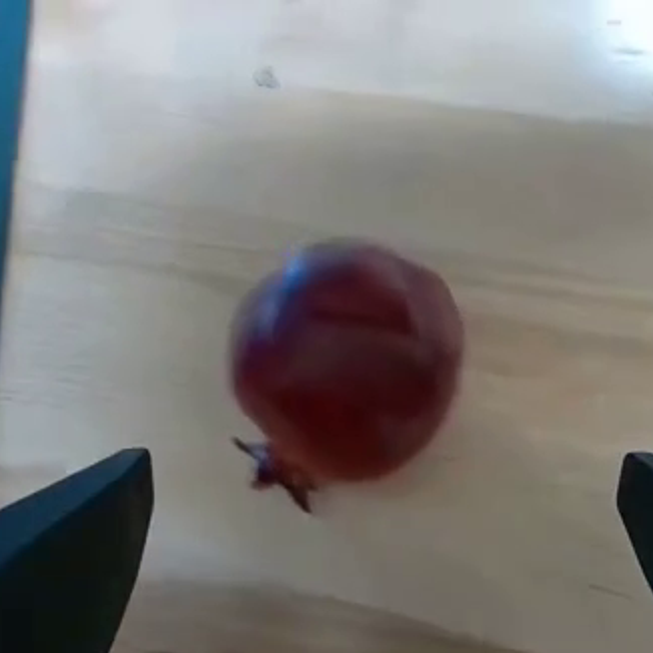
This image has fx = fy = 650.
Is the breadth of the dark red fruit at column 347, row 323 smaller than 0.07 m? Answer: Yes
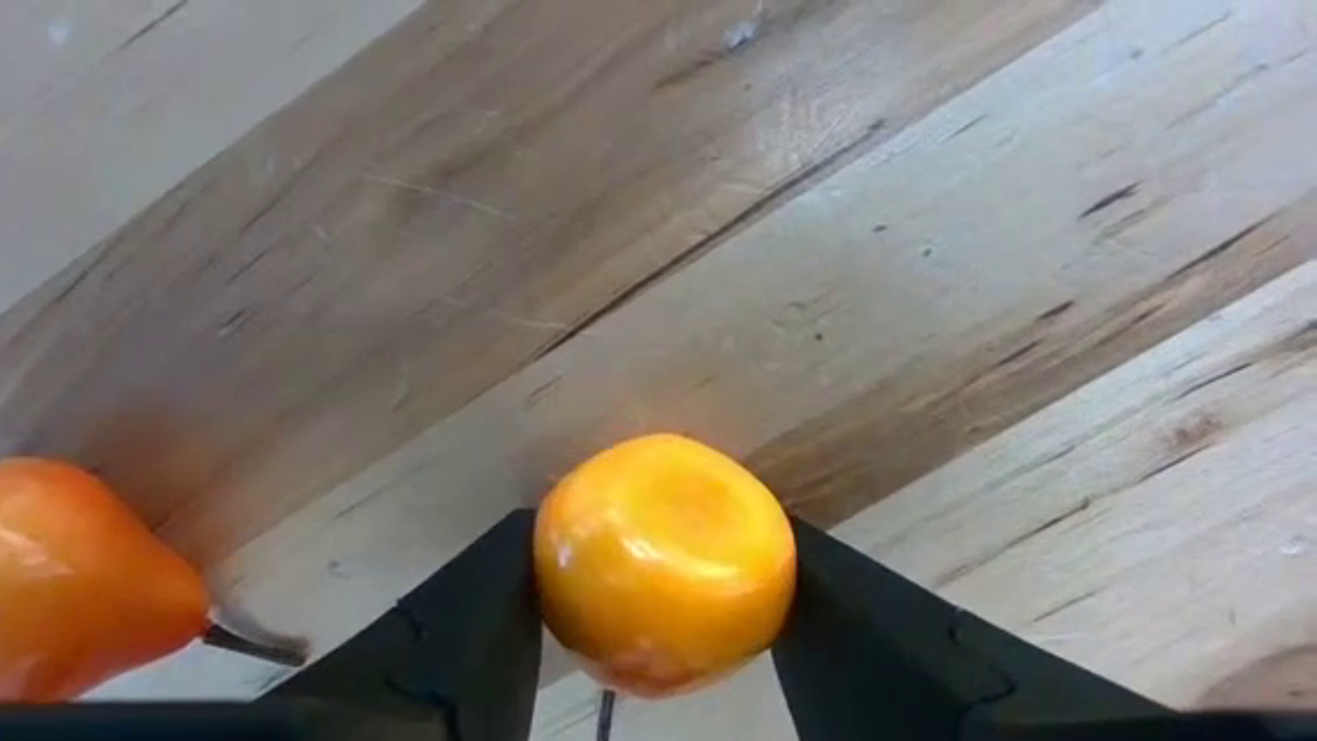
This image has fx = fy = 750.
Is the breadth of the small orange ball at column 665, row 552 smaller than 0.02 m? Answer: No
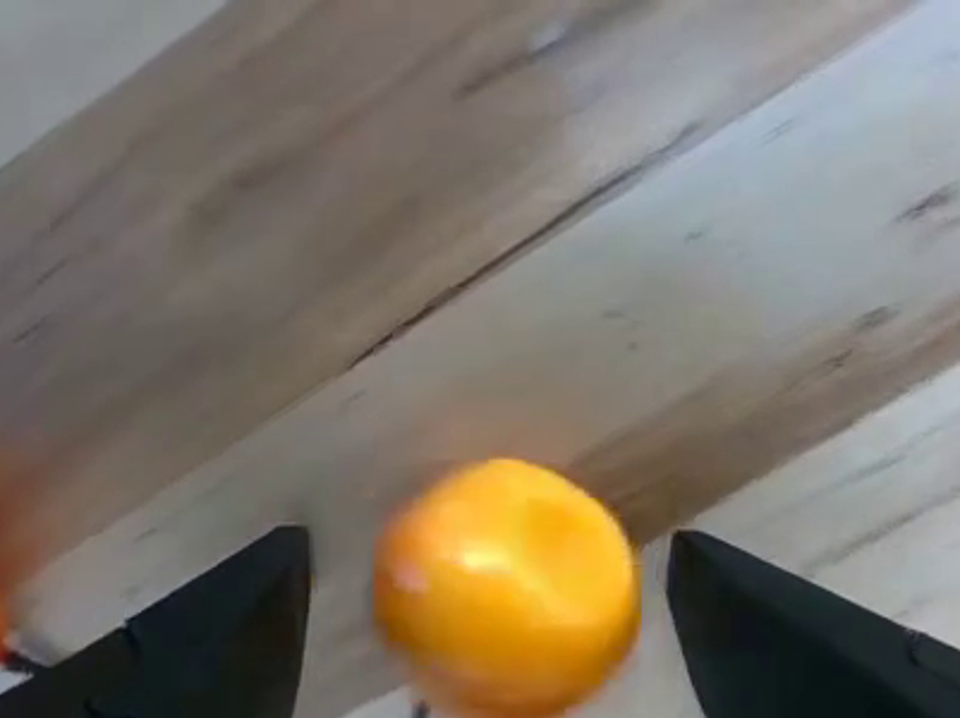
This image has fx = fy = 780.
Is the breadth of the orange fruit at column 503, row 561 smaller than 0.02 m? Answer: No
